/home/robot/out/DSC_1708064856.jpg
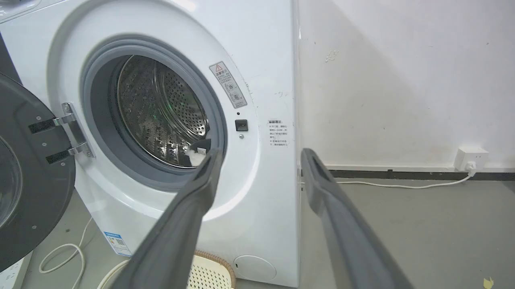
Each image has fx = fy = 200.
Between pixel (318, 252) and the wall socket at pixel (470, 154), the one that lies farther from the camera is the wall socket at pixel (470, 154).
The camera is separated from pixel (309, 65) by 29.4 inches.
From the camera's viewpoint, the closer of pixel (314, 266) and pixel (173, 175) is pixel (173, 175).
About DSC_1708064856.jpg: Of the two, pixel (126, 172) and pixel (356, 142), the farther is pixel (356, 142).
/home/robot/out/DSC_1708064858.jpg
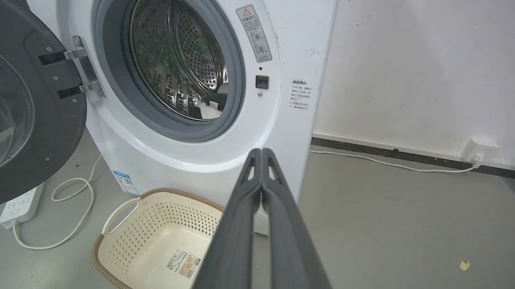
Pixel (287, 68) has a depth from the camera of 12.2 inches.
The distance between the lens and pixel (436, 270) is 21.2 inches.
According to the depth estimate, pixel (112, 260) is 18.6 inches from the camera.
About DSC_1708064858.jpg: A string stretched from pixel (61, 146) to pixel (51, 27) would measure 10.4 inches.
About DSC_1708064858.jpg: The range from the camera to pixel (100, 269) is 15.3 inches.
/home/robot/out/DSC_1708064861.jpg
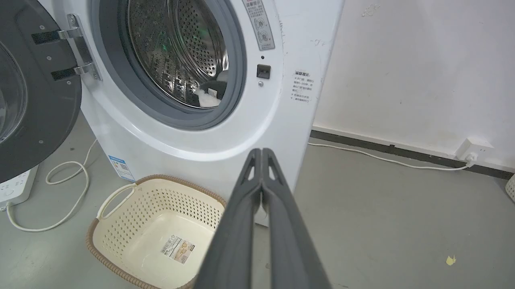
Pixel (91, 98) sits 19.8 inches from the camera.
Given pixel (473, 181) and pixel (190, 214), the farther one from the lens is pixel (473, 181).
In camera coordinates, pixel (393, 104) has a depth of 30.2 inches.
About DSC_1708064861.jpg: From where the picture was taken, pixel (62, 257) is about 21.4 inches away.
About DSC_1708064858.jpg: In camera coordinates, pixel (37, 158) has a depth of 17.1 inches.
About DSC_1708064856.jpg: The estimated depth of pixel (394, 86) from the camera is 28.3 inches.
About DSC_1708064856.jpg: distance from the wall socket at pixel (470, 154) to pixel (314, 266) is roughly 31.4 inches
